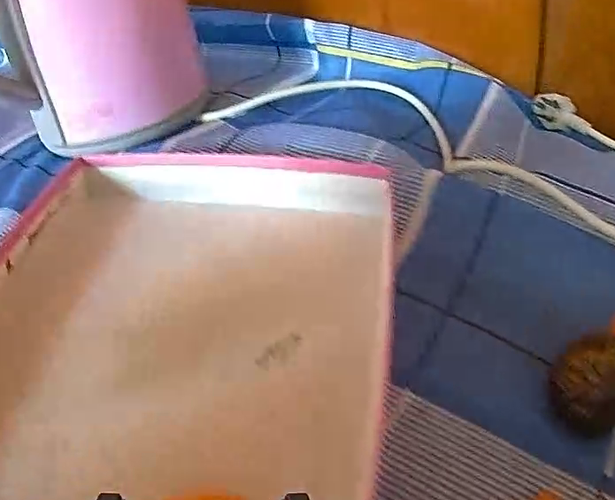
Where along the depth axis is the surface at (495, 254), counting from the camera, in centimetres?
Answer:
27.3 cm from the camera.
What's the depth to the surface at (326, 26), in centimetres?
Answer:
45.7 cm.
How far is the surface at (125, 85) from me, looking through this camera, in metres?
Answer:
The camera is 0.351 m from the surface at (125, 85).
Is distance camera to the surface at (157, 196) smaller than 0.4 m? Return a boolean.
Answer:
True
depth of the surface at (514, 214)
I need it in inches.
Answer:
11.1 in or so.
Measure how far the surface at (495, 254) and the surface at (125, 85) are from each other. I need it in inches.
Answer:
Roughly 10.2 in.
